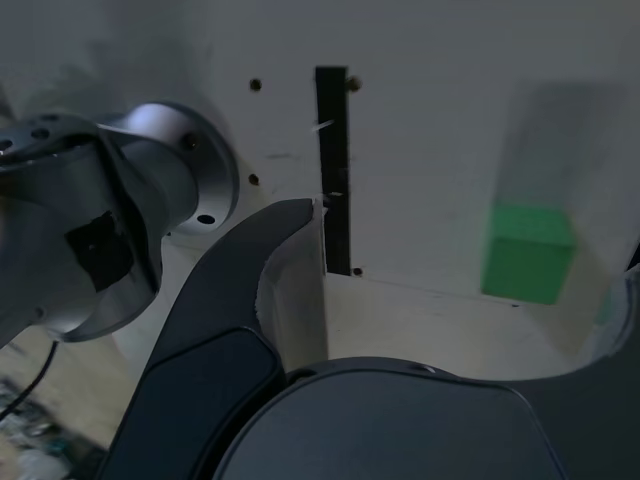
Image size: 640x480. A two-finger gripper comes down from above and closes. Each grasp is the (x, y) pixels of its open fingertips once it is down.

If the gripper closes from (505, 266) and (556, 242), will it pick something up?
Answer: No

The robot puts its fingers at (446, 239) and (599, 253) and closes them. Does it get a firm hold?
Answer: Yes

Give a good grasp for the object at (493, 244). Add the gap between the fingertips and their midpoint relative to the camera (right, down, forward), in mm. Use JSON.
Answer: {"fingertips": [[463, 235], [578, 251]], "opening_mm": 64, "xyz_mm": [121, 2, 233]}

